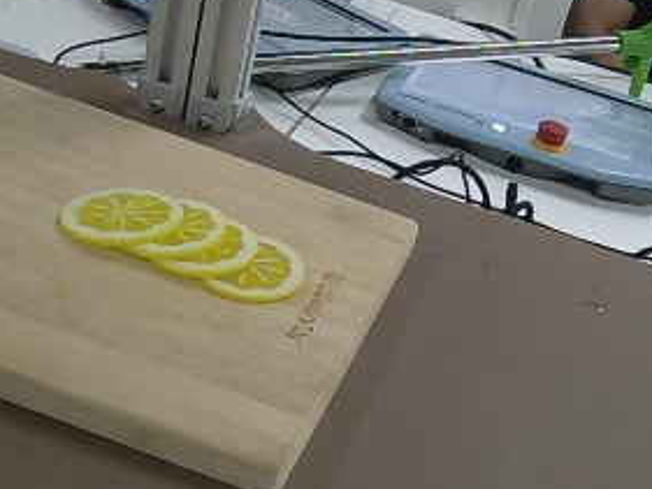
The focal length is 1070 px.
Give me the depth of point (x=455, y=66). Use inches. Estimated at 44.7 inches.
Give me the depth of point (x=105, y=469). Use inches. Estimated at 17.4 inches.
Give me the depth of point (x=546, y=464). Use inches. Estimated at 19.6 inches.
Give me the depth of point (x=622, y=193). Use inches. Estimated at 39.0 inches.
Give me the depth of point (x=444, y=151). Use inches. Estimated at 39.5 inches.
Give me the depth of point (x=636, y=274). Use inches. Estimated at 26.5 inches.
